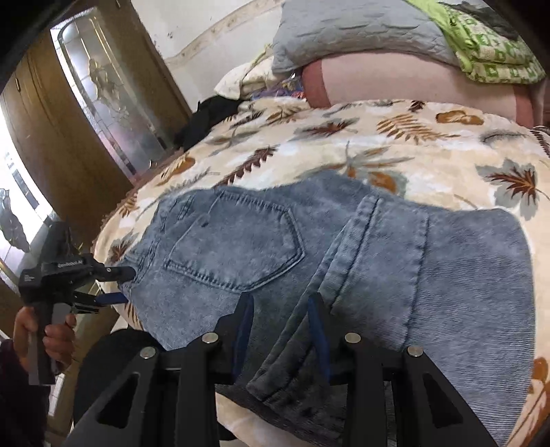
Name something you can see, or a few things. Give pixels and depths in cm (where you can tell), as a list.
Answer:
- grey pillow [361, 31]
- green patterned cloth [491, 51]
- pants [343, 261]: 15.5 cm
- glass panel [102, 102]

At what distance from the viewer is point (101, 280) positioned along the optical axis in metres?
0.187

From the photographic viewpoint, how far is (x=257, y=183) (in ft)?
1.055

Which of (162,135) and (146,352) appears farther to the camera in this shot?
(162,135)

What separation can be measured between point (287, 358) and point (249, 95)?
85.5 cm

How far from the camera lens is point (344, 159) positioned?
0.290m

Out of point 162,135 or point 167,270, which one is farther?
point 162,135

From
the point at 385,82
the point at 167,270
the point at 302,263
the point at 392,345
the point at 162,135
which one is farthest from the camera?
the point at 162,135

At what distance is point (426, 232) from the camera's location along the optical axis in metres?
0.147

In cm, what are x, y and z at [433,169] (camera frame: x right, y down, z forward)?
(20.3, -9.6, 21.1)

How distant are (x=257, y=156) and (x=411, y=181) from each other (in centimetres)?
28.9

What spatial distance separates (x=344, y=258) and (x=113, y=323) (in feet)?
4.537

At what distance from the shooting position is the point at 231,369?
64 mm

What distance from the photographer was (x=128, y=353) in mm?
142

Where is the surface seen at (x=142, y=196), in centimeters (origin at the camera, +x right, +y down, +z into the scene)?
(-39.1, -13.1, 50.4)

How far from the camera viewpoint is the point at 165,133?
101.6 cm

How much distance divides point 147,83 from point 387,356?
1463 millimetres

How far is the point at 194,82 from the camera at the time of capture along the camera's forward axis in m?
0.978
